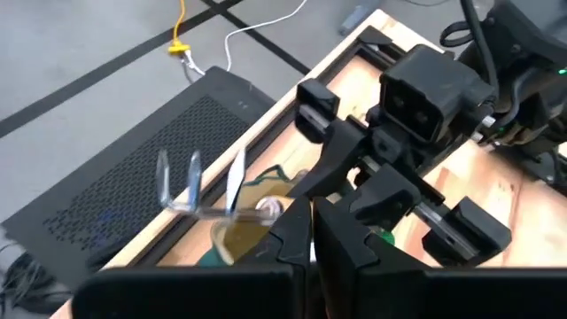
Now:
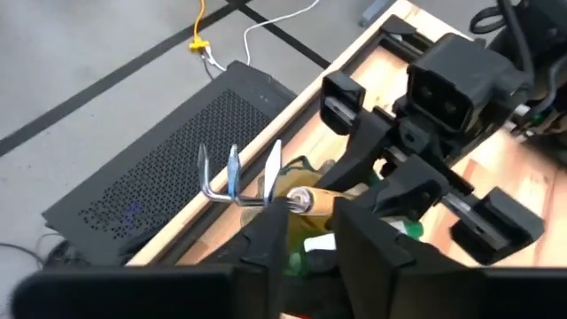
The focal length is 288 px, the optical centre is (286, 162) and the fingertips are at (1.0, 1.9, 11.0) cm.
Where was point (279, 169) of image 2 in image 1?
[244, 181]
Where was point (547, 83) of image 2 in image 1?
[511, 96]
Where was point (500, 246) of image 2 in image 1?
[470, 256]
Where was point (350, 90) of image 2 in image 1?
[324, 99]
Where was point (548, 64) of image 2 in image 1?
[513, 78]
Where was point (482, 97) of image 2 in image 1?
[451, 108]
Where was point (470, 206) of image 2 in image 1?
[441, 217]
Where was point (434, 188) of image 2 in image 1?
[406, 198]
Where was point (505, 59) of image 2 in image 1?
[472, 72]
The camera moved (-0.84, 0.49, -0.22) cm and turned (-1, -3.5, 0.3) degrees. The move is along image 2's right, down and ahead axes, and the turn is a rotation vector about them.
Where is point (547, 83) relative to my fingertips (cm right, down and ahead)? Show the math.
Same point in image 1: (511, 96)
Lens distortion: small
Corrected for the turn = (511, 96) rotated by (1, 3.5, -0.3) degrees = (541, 86)
Disparity in x = 541 - 547 = -6 px, too small to triangulate
Depth ≈ 19.7 cm
Right of the camera ≈ 18.1 cm
Down from the camera ≈ -5.4 cm
Offset = (right, down, depth) - fingertips = (18.1, -5.4, 19.7) - (1.0, 1.9, 11.0) = (17.1, -7.3, 8.7) cm
Between the fingers? no
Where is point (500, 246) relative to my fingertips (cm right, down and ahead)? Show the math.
Same point in image 1: (470, 256)
Lens distortion: small, but there's too little parallax to triangulate reliably
Depth ≈ 17.9 cm
Right of the camera ≈ 13.6 cm
Down from the camera ≈ 5.3 cm
Offset = (right, down, depth) - fingertips = (13.6, 5.3, 17.9) - (1.0, 1.9, 11.0) = (12.6, 3.4, 6.9) cm
Between the fingers? no
